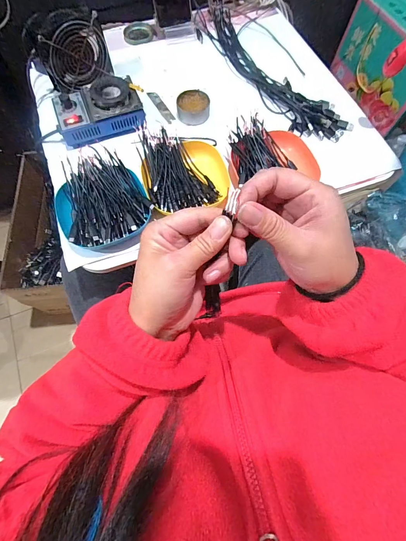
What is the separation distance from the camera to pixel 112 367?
217 mm

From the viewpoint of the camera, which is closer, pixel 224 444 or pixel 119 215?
pixel 224 444

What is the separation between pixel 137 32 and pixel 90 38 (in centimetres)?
16.8

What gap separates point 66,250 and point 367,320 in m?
0.41

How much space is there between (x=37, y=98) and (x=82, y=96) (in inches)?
5.45

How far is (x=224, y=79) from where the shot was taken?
59.2cm

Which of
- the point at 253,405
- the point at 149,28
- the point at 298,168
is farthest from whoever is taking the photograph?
the point at 149,28

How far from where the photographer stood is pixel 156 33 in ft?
2.11

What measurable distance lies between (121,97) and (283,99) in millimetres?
310

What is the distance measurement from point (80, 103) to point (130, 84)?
0.10 meters

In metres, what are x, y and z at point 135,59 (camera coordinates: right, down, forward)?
(-0.146, -0.456, 0.616)

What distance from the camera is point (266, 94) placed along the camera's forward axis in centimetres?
57.3

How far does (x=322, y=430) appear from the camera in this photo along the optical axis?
219 mm

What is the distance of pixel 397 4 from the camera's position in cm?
75.9

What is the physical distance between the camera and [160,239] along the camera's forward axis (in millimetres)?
232

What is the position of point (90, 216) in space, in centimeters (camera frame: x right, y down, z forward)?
(-17.4, -8.3, 44.2)

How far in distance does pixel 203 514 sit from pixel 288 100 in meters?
0.64

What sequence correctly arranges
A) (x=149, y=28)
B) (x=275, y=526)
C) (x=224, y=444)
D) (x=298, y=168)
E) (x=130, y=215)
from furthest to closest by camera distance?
(x=149, y=28)
(x=298, y=168)
(x=130, y=215)
(x=224, y=444)
(x=275, y=526)

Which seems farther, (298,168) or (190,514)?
(298,168)

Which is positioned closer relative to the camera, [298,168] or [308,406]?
[308,406]

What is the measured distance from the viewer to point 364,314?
0.23 m

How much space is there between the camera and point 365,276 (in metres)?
0.24

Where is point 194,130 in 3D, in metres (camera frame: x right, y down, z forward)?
(-0.016, -0.264, 0.540)
